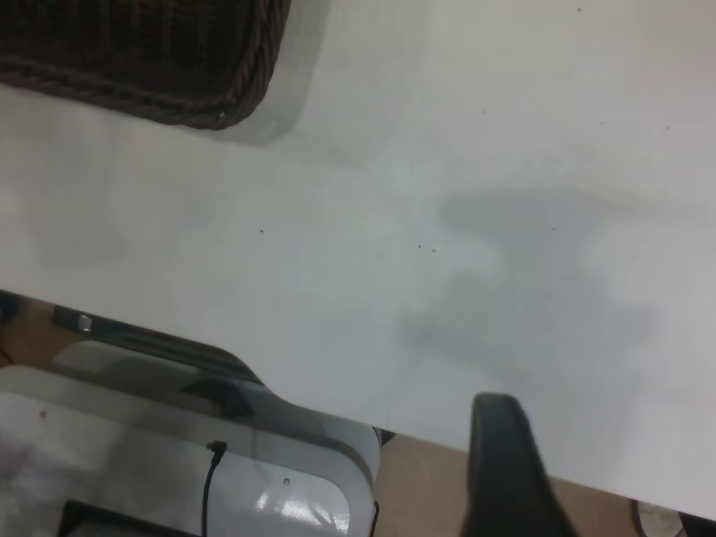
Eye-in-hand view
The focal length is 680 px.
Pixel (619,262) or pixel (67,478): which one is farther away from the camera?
pixel (67,478)
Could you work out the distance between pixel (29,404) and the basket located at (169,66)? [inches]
22.2 inches
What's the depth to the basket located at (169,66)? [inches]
17.4 inches
